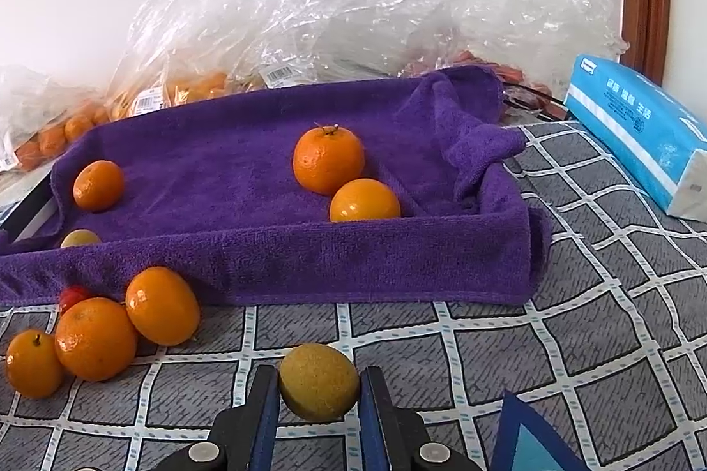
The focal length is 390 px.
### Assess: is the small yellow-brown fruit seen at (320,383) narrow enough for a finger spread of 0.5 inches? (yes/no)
no

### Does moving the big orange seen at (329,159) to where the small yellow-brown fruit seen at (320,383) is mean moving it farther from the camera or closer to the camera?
closer

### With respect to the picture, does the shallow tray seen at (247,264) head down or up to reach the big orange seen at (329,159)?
up

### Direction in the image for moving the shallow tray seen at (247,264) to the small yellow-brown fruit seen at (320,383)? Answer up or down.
down

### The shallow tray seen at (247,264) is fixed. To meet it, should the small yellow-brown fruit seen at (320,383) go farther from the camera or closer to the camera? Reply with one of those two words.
farther

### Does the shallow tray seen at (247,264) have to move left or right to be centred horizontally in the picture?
right

